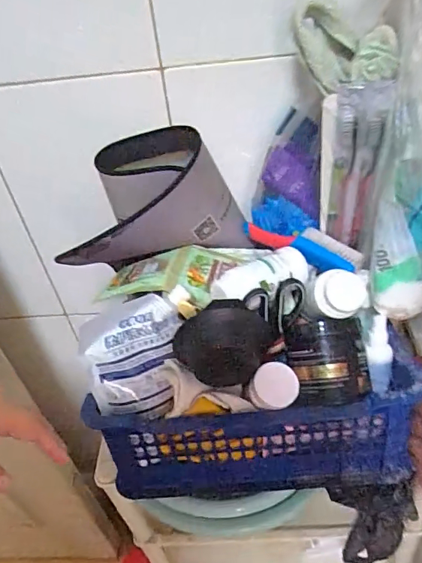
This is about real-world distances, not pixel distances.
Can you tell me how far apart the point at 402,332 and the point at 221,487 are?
1.452 ft

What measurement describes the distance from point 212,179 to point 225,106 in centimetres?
16.5

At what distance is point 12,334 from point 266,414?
21.86 inches

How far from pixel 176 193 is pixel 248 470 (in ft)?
1.108

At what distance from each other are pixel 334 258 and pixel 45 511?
0.850 meters

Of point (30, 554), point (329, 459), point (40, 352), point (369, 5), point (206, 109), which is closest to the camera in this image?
point (369, 5)

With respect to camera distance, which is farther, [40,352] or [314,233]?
[40,352]

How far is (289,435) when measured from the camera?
0.490m

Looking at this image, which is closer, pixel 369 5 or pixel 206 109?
pixel 369 5

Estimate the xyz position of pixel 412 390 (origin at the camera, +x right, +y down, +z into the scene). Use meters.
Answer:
(0.208, 0.113, 0.450)

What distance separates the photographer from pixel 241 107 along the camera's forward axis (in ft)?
2.018

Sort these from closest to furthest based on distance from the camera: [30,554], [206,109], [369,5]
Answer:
1. [369,5]
2. [206,109]
3. [30,554]

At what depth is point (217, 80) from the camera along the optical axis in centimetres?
55.0

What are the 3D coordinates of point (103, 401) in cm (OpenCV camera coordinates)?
(-11.9, 13.3, 48.3)

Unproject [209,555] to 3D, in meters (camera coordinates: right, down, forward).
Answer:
(-0.002, 0.529, 0.840)

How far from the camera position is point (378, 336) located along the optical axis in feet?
1.683

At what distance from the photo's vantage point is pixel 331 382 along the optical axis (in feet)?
1.530

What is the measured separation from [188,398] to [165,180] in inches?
10.38

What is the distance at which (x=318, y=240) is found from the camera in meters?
0.541

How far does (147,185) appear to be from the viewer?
54.7cm

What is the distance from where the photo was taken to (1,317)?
805 millimetres

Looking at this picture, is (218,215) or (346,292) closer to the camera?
(346,292)

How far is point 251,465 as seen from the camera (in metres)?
0.516
